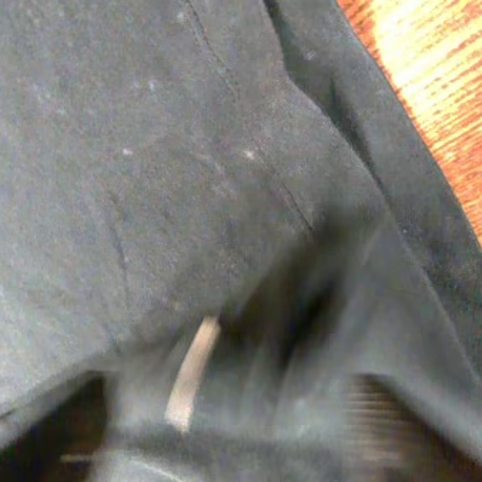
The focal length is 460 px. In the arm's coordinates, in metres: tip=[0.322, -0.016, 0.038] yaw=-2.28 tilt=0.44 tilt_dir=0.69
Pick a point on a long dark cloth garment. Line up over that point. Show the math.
Long dark cloth garment: at (81, 139)
Spot straight below the gripper: (303, 292)
Gap right in the image: about -0.082 m
Gap up in the image: about 0.037 m
Image right, in the arm's axes = (cos(yaw), sin(yaw)) = (cos(-2.28), sin(-2.28)) = (-0.651, -0.759)
Image up, in the arm's axes = (-sin(yaw), cos(yaw)) = (0.759, -0.651)
Move = gap right * image right + gap up * image up = -0.082 * (-0.651, -0.759) + 0.037 * (0.759, -0.651) = (0.081, 0.038) m
Target = tip + move = (0.322, -0.016) + (0.081, 0.038) = (0.403, 0.022) m
Length of the move = sqrt(0.081^2 + 0.038^2) = 0.089 m
Lined up before the move (within 0.02 m)? 0.089 >= 0.02, so no
